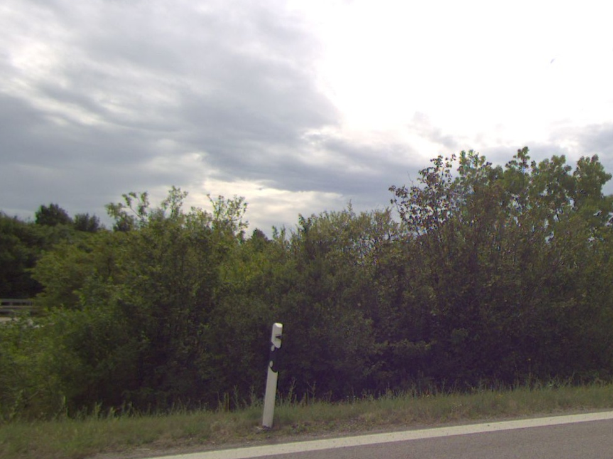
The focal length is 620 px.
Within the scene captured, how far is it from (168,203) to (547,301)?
29.0 ft

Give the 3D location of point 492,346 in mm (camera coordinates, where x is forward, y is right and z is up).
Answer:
(13093, 4089, -2468)

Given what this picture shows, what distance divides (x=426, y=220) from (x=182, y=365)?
235 inches

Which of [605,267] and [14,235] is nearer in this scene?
[605,267]

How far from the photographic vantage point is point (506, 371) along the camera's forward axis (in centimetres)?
1323

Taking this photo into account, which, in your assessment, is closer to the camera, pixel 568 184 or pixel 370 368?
pixel 370 368

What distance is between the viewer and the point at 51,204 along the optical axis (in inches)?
3080

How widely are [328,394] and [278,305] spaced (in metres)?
2.09

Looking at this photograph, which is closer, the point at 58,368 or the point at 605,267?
the point at 58,368

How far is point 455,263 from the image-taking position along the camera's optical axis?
13881 millimetres

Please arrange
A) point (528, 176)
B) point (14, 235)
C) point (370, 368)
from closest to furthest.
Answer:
point (370, 368) < point (528, 176) < point (14, 235)

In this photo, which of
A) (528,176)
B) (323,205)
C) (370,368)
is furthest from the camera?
(528,176)

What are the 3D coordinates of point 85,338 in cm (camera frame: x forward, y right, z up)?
(1177, -393, -192)

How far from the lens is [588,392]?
7758 mm

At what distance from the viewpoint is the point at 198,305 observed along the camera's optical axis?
1272 centimetres

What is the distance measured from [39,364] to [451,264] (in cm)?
864

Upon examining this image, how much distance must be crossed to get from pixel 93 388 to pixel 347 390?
464 centimetres

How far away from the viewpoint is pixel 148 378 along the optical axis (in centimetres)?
1235

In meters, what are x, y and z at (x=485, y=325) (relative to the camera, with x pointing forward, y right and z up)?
(12.50, 3.75, -1.93)

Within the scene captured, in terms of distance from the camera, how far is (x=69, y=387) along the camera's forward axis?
11.5m

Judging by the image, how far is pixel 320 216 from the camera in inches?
710

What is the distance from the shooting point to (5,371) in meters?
12.6

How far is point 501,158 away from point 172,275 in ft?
48.0
